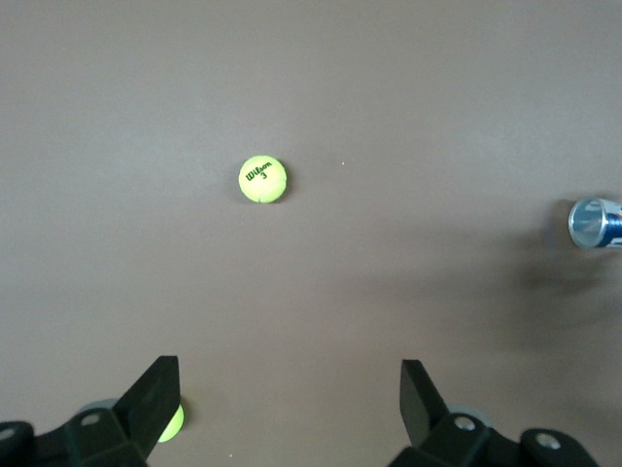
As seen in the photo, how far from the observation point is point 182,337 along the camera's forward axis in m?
0.62

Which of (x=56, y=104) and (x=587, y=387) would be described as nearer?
(x=56, y=104)

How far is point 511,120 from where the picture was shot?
1.864 ft

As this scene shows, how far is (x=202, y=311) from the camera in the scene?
61.4 cm

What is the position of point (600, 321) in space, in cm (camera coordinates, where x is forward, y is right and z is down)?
(60.6, 46.5, 13.6)

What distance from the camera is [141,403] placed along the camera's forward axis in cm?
11.8

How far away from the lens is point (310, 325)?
614 mm

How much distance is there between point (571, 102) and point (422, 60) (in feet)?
0.77

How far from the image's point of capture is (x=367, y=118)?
0.57 metres

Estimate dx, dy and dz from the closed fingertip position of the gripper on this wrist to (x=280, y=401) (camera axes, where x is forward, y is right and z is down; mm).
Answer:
(468, -46, 213)

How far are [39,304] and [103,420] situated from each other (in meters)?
0.65

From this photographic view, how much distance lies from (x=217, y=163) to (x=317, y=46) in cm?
23.2

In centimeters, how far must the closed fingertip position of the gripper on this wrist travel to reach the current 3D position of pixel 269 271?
44.4

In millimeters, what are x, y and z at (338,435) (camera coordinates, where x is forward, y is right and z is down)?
(638, 42, 336)

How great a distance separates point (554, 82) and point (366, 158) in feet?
0.99

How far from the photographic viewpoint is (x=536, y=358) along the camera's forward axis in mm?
615

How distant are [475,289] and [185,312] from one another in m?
0.47

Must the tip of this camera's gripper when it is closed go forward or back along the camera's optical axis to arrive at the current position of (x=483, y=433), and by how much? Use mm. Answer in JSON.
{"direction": "back", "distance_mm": 65}

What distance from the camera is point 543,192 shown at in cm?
58.2

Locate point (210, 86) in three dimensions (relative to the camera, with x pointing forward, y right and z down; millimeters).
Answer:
(568, -157, -229)

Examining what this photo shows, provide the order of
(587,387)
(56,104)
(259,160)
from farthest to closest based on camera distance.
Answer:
(587,387)
(56,104)
(259,160)

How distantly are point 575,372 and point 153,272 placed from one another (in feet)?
2.34

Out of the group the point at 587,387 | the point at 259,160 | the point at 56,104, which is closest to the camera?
the point at 259,160

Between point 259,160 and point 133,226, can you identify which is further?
point 133,226

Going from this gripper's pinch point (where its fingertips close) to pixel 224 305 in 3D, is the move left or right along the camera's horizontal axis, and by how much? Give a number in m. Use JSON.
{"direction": "left", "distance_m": 0.136}

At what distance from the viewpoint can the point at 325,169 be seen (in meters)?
0.58

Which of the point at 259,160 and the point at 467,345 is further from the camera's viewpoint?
the point at 467,345
